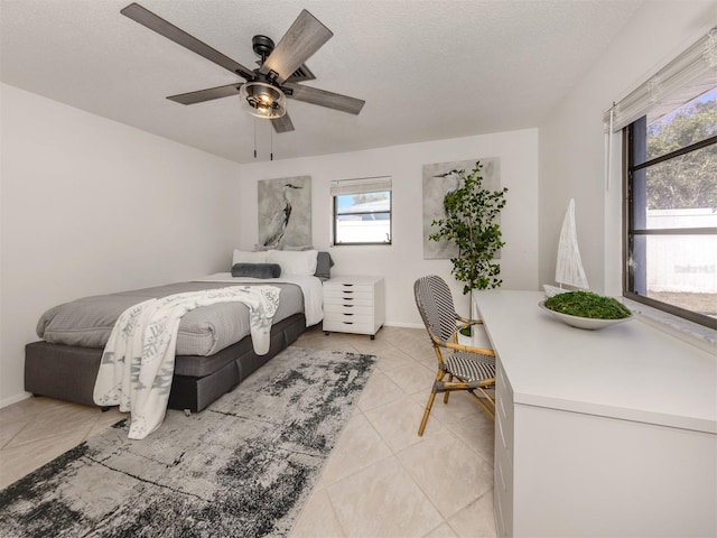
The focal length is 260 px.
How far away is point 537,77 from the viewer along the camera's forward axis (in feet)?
6.89

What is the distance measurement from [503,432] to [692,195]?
1429 millimetres

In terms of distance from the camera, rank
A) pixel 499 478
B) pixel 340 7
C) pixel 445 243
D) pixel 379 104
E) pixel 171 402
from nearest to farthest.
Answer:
pixel 499 478 → pixel 340 7 → pixel 171 402 → pixel 379 104 → pixel 445 243

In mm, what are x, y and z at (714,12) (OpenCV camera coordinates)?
(1422, -1023, 1056)

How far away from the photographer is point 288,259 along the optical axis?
146 inches

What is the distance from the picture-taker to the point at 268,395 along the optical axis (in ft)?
6.86

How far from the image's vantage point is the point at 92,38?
5.44 feet

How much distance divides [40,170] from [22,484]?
7.68 ft

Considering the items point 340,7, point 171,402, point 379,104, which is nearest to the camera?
point 340,7

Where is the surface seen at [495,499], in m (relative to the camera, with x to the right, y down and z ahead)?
(0.59, 0.98, 1.13)

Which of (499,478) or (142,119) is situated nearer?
(499,478)

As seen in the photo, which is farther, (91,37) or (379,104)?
(379,104)

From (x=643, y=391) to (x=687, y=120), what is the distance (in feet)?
4.57

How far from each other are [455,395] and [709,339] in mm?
1412

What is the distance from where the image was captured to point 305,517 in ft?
3.76

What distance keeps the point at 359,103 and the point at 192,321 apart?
6.13 feet

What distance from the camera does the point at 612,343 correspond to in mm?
1087

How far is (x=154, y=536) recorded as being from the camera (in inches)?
42.3

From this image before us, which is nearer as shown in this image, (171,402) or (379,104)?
(171,402)

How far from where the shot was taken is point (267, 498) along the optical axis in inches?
48.6

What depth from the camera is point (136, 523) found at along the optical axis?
1.12 m

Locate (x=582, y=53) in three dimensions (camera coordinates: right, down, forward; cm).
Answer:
(153, -148, 181)

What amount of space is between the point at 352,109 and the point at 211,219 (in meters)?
2.96
